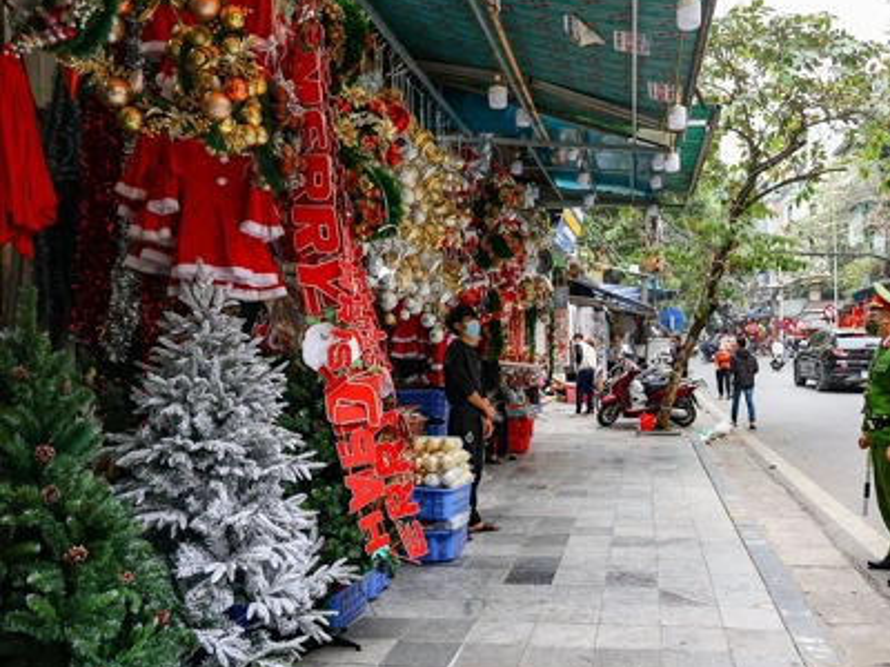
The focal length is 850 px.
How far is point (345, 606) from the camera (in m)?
4.660
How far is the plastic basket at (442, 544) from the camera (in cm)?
618.0
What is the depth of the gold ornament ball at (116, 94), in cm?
341.0
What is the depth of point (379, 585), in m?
5.320
